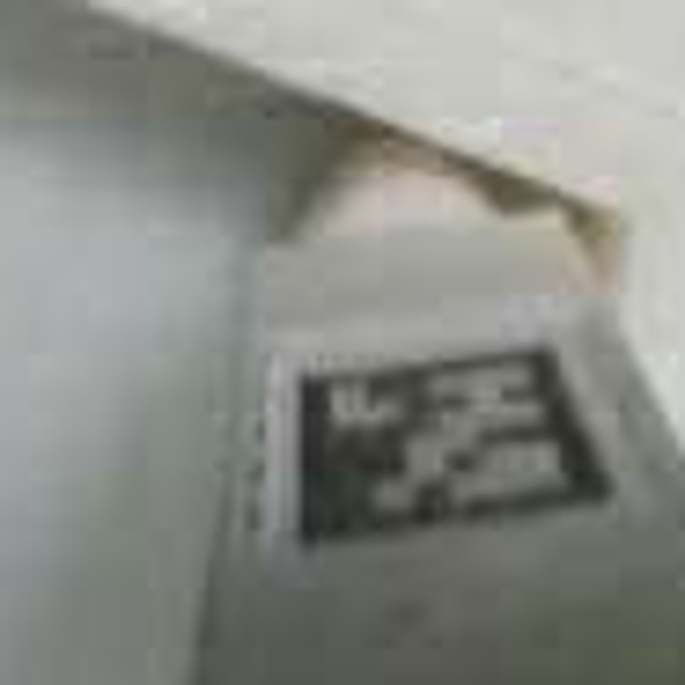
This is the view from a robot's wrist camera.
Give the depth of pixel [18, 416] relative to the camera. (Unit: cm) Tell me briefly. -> The range from the camera to pixel [18, 416] is 14.5cm.
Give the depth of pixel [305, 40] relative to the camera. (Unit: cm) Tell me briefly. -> The range from the camera to pixel [305, 40] is 11.4cm.
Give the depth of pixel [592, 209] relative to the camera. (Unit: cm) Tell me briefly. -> The range from the camera to pixel [592, 209] is 11.8cm.
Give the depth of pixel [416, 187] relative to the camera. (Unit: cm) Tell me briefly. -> The range from the camera to pixel [416, 187] is 11.5cm.
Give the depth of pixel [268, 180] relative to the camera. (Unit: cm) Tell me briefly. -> The range from the camera to pixel [268, 180] is 13.9cm.
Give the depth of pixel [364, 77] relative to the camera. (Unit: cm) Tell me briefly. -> The range from the camera to pixel [364, 77] is 11.4cm.
